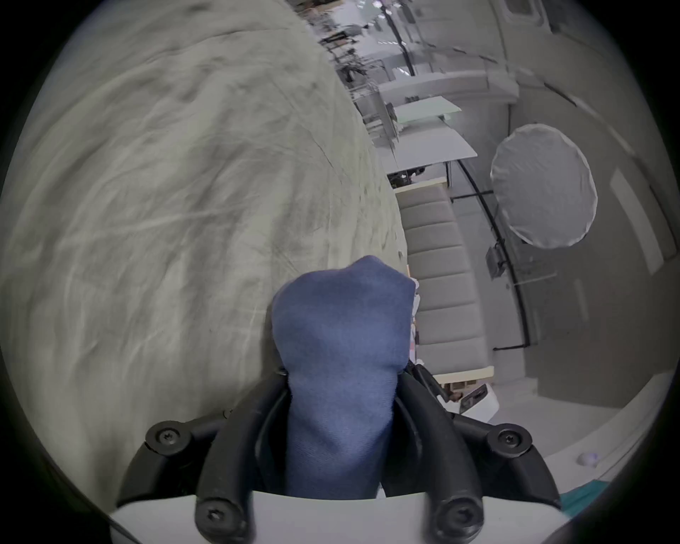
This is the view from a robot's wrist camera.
What's farther from the viewpoint: point x=202, y=368 or point x=375, y=126? Answer in JSON.
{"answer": "point x=375, y=126"}

I want to know how far point x=313, y=217 is from point x=193, y=124. Report lengths in millimeters. Answer in JSON.
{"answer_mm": 123}

For this image, determine the depth of point x=287, y=326. Report lengths in millimeters. Answer in JSON.
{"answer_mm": 84}

Tell me if point x=313, y=217 is nearer to the camera than 100 mm. Answer in JSON.
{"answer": false}

Tell me the distance from the viewpoint to point x=193, y=124. Report lengths in millimeters. Answer in JSON.
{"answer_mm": 65}

How far is point x=465, y=362 from me, looking through this camera? Report lengths in millimeters. Answer in JSON.
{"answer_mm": 741}

